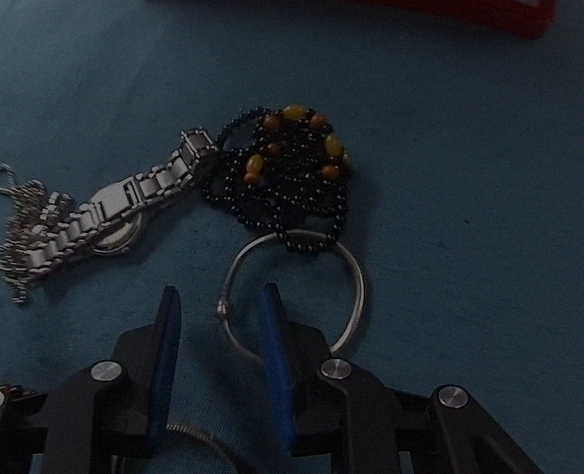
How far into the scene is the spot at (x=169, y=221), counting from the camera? roughly 14.3 cm
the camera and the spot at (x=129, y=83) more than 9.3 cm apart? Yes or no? yes
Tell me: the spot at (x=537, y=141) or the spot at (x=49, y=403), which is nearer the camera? the spot at (x=49, y=403)
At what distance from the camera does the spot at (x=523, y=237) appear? roughly 12.4 cm
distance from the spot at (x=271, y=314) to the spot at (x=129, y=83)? roughly 13.5 cm
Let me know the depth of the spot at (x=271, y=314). roughly 10.6 cm
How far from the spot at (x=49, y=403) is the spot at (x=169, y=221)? roughly 8.9 cm
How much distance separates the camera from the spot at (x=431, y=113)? roughly 14.3 cm
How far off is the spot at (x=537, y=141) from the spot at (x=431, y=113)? roughly 4.8 cm
